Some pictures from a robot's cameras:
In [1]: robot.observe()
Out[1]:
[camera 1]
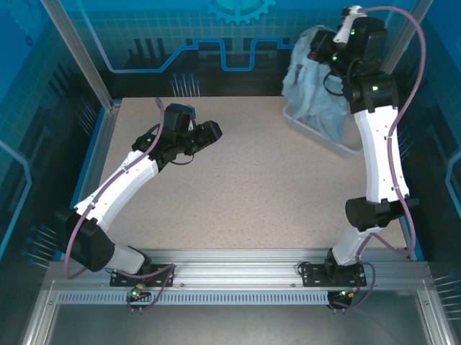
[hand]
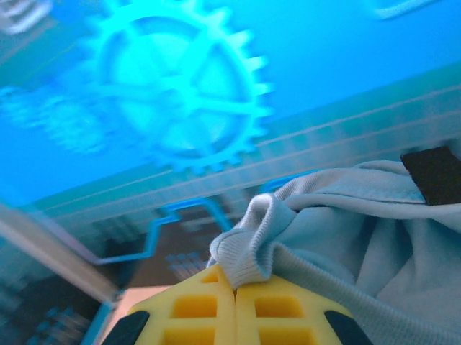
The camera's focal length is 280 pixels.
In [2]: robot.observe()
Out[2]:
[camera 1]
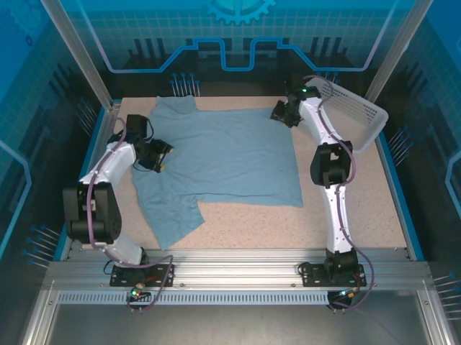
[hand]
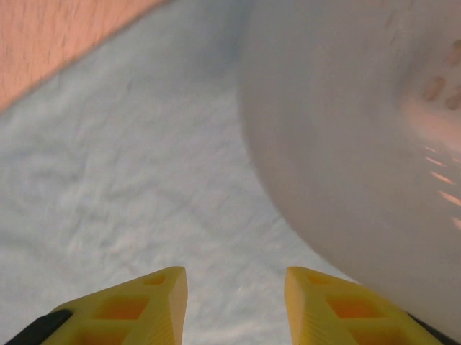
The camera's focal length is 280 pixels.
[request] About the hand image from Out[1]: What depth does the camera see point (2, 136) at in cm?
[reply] 55.1
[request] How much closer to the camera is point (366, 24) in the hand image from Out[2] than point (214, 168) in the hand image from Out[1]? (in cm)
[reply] 36.9
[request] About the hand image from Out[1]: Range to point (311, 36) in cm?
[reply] 32.6
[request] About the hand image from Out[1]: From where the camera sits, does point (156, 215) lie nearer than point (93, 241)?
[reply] Yep.
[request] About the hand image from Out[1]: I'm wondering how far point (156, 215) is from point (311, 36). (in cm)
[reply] 46.2
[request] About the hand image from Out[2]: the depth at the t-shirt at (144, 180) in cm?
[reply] 19.3
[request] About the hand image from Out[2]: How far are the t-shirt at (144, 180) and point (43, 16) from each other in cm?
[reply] 14.2
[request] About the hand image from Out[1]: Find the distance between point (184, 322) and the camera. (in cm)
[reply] 6.0
